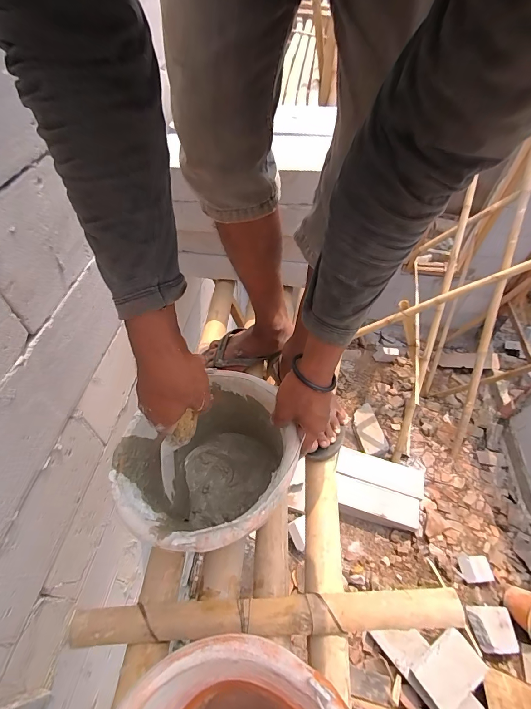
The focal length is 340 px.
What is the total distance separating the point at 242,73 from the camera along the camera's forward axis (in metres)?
0.40

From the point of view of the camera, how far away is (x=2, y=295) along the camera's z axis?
0.48 meters

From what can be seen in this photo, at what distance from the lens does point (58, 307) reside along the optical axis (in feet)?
2.00

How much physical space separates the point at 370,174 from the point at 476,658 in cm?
272.9

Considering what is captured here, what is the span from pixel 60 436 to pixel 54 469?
0.07 m

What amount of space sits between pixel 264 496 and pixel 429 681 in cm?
233.7

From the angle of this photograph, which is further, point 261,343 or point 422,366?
point 422,366

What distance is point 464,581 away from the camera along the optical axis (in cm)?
224.8

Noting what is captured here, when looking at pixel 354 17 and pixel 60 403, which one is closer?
pixel 354 17

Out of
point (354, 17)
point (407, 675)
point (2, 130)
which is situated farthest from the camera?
point (407, 675)

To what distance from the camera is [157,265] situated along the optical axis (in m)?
0.28

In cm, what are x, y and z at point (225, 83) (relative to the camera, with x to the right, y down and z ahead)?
(-4.8, -32.0, 40.3)

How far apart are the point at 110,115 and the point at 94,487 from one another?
2.845 feet

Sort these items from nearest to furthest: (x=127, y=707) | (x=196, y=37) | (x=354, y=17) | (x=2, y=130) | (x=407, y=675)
1. (x=127, y=707)
2. (x=354, y=17)
3. (x=196, y=37)
4. (x=2, y=130)
5. (x=407, y=675)

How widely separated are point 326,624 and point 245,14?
74.8 cm

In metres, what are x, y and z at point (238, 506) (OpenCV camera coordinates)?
(-0.042, 0.232, 0.513)

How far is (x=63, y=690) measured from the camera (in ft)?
2.82

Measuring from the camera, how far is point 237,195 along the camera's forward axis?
19.66 inches

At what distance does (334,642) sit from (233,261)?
1.953 feet

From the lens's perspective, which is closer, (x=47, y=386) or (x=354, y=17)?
(x=354, y=17)

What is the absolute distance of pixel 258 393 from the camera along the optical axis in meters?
0.49

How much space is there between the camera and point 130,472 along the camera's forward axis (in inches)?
18.73

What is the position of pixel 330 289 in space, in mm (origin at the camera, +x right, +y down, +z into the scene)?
(65, -65, 346)
